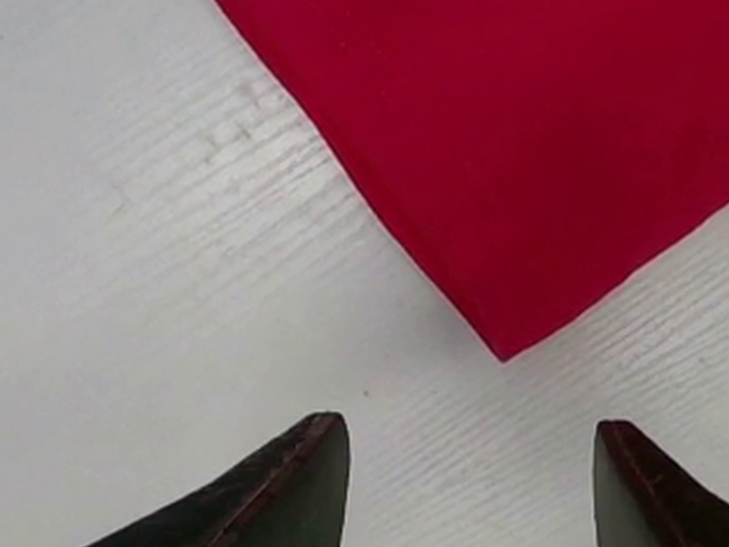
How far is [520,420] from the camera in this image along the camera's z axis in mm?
263

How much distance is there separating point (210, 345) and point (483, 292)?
8.1cm

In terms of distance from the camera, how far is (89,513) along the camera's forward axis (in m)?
0.287

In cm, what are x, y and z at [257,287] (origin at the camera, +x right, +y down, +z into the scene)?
(-3.0, 0.4, 26.7)

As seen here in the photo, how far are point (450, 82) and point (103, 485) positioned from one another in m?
0.158

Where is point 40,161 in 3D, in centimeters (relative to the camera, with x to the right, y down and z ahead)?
(-8.8, -3.0, 26.9)

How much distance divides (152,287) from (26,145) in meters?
0.051

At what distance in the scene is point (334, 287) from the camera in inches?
10.40

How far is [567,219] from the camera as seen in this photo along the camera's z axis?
0.813 feet

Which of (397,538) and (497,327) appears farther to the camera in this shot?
(397,538)

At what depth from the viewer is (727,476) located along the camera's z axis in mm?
257

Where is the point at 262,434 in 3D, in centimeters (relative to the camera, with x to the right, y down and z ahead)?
(-3.0, 4.8, 27.5)

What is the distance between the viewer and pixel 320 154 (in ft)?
0.847

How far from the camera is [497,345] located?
0.839 feet

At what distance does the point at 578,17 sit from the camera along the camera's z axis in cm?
23.8

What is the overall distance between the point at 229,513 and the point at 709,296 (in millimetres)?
187

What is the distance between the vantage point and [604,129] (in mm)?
242

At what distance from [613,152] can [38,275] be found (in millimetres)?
166

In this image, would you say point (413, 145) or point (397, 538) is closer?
point (413, 145)

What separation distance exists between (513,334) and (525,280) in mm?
16

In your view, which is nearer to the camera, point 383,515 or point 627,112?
point 627,112
